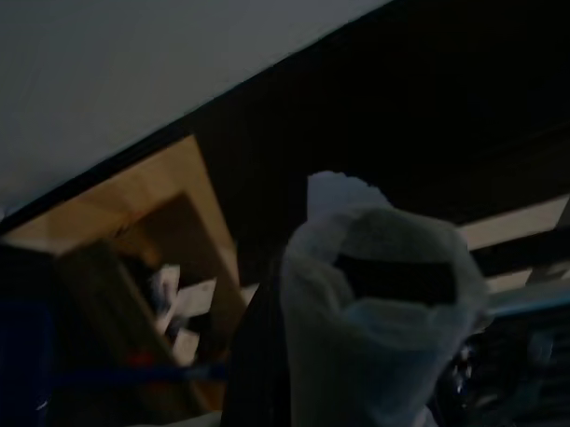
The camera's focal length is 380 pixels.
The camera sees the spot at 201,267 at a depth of 898 millimeters.
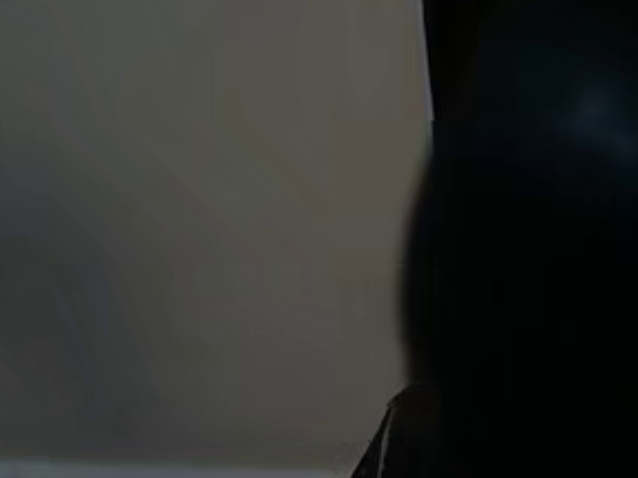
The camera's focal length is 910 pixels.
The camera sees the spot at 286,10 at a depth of 362 millimeters.
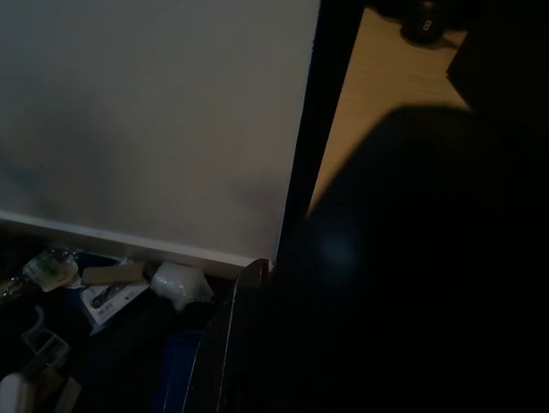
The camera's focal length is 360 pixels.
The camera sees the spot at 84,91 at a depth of 381 millimeters.
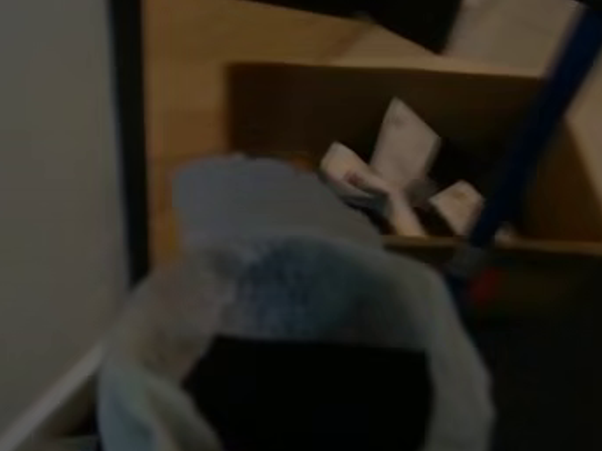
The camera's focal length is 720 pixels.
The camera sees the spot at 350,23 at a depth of 1211 millimeters.
